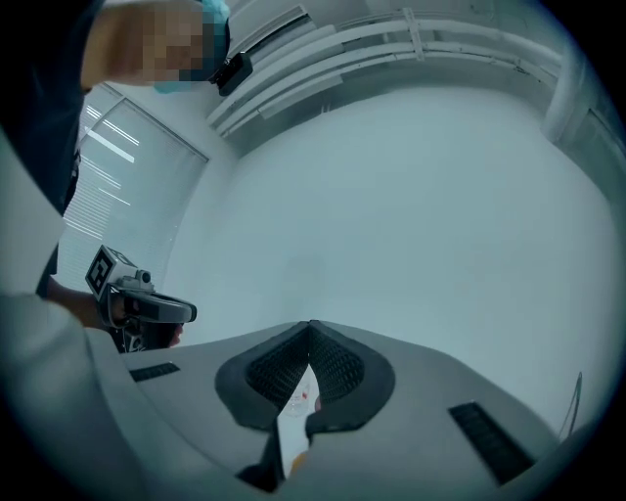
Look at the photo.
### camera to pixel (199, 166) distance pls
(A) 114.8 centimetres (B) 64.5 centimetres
A

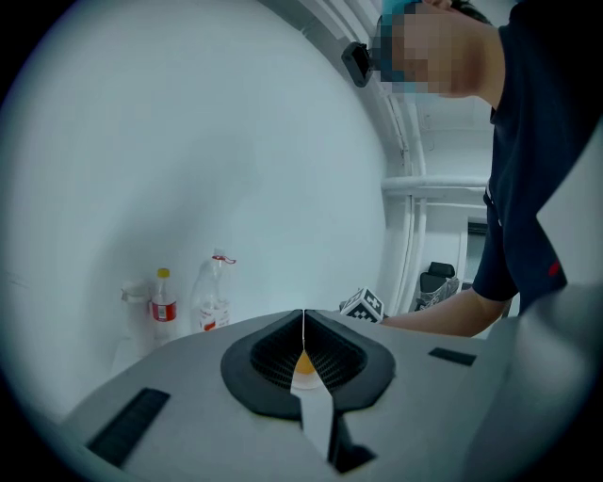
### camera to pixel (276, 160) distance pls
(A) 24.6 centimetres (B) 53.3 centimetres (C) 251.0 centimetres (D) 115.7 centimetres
B

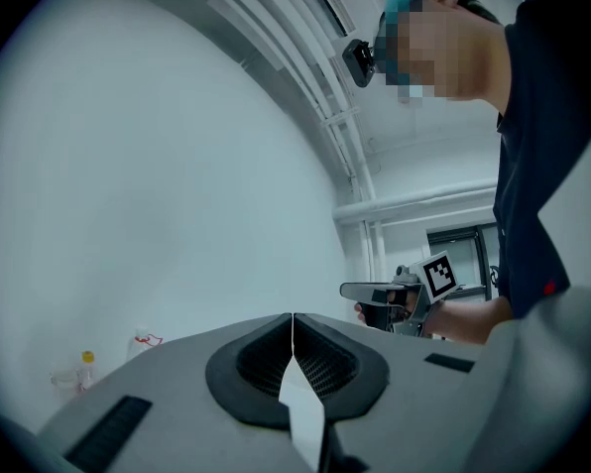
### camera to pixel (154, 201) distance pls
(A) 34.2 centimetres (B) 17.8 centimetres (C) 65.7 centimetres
A

